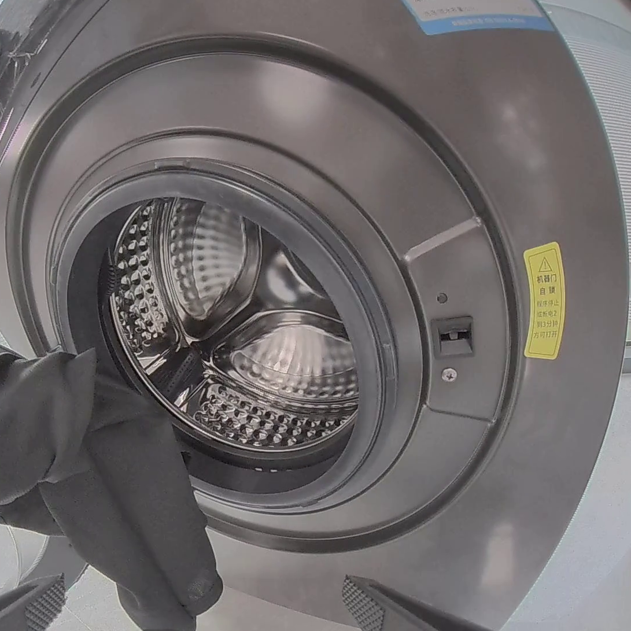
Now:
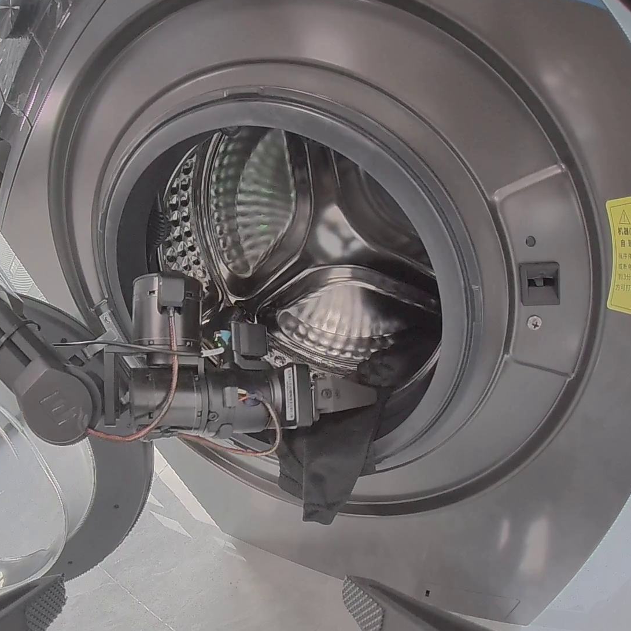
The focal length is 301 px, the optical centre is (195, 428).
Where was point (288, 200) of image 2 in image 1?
[240, 246]
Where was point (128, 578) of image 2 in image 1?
[89, 614]
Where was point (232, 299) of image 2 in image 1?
[189, 340]
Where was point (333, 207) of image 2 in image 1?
[281, 254]
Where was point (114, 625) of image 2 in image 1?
out of view
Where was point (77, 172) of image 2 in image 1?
[32, 225]
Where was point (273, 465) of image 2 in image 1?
[220, 503]
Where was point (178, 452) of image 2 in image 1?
hidden
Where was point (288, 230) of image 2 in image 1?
[239, 275]
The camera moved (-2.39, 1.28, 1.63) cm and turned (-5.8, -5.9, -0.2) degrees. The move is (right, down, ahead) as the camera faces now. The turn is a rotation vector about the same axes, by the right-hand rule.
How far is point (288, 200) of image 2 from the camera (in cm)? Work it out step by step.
Same point in image 1: (240, 246)
Lens distortion: too large to triangulate
Estimated depth ≈ 36.3 cm
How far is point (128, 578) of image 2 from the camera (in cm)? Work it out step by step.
Same point in image 1: (89, 614)
Lens distortion: too large to triangulate
Estimated depth ≈ 71.0 cm
